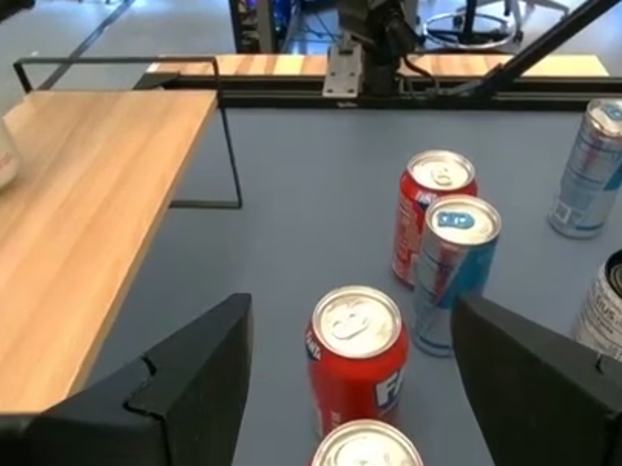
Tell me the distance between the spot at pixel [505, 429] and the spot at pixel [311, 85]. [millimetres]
744 millimetres.
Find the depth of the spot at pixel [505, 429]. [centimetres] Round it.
8 centimetres.
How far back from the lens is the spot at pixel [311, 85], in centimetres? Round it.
78 centimetres.
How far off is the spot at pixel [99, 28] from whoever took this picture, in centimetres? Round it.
309 centimetres.
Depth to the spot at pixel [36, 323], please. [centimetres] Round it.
28 centimetres.
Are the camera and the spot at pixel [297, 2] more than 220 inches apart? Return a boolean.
False
